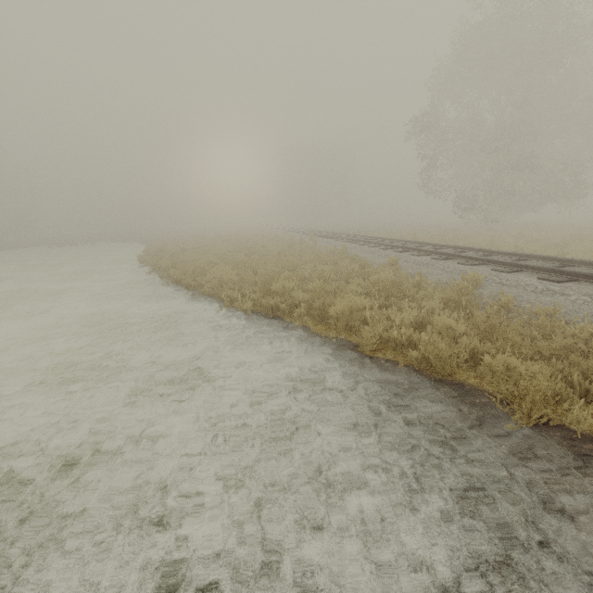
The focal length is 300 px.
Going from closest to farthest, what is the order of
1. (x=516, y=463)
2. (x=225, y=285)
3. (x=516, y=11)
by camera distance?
(x=516, y=463) → (x=225, y=285) → (x=516, y=11)

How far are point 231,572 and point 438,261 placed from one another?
958 cm

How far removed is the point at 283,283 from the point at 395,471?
549 cm

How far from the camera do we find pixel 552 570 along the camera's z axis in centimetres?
208

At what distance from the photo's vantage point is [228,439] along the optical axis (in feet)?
11.8

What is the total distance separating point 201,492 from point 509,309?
6.02 m

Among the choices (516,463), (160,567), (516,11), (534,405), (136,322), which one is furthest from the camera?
(516,11)

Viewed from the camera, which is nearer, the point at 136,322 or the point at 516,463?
the point at 516,463

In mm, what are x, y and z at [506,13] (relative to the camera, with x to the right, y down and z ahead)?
(14953, -20168, 21125)

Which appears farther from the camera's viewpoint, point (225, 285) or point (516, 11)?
point (516, 11)

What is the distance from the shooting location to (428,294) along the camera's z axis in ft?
23.0

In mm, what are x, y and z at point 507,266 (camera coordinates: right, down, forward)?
(5635, -805, 7926)

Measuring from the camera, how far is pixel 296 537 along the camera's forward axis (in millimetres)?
2473

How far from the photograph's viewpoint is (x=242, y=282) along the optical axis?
9.85m

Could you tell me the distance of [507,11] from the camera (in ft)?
64.7

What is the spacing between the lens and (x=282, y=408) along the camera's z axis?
160 inches

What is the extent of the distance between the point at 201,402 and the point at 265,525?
2143 mm

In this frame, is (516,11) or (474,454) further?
(516,11)

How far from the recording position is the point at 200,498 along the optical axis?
289 cm

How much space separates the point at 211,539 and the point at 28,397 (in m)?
4.46

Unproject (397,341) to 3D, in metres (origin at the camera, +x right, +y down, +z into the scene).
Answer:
(1.72, 0.77, 5.07)

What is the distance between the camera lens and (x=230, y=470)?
317 centimetres
